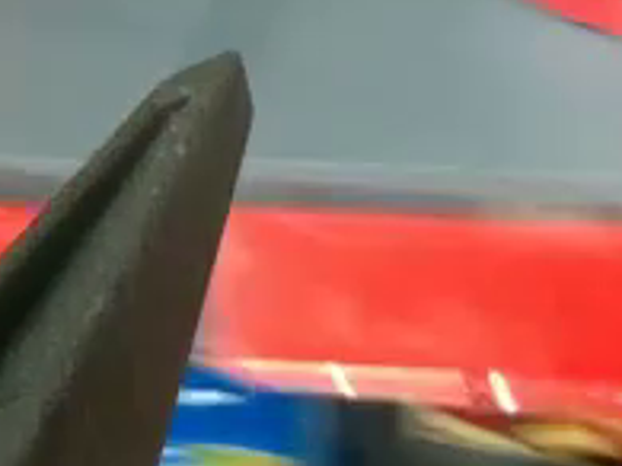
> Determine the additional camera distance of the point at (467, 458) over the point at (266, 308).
The point at (467, 458) sits deeper in the scene than the point at (266, 308), by 0.393 m.
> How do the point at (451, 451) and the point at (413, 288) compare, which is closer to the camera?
Of the point at (413, 288) and the point at (451, 451), the one nearer the lens is the point at (413, 288).
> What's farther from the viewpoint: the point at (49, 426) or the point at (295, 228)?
Between the point at (49, 426) and the point at (295, 228), the more distant from the lens is the point at (295, 228).
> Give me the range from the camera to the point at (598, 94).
The distance between the lens and the point at (598, 94) is 0.241 m.
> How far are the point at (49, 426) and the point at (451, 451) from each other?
The point at (451, 451) lies at a distance from the point at (49, 426) of about 0.586 m.
